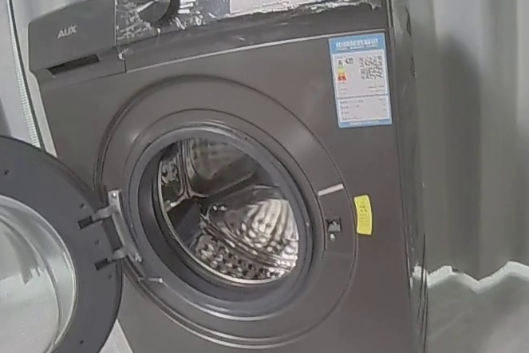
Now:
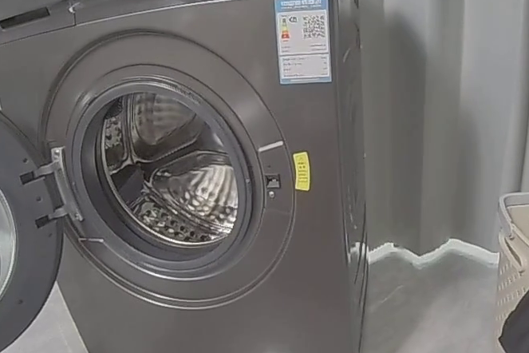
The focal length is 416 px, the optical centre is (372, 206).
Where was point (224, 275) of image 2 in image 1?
[286, 314]
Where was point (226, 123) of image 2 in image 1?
[282, 165]
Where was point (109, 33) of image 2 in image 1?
[161, 79]
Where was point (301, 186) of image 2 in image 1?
[363, 230]
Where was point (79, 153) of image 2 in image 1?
[136, 196]
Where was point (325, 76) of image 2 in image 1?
[384, 117]
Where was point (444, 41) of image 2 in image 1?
[499, 63]
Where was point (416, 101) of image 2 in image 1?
[472, 125]
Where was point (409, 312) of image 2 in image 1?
[470, 342]
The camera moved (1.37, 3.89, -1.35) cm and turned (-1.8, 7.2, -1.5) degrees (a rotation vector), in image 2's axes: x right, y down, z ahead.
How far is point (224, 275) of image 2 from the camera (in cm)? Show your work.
Same point in image 1: (286, 314)
Lens distortion: too large to triangulate
Depth ≈ 64.8 cm
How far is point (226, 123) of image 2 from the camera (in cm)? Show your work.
Same point in image 1: (282, 165)
Lens distortion: too large to triangulate
Depth ≈ 55.4 cm
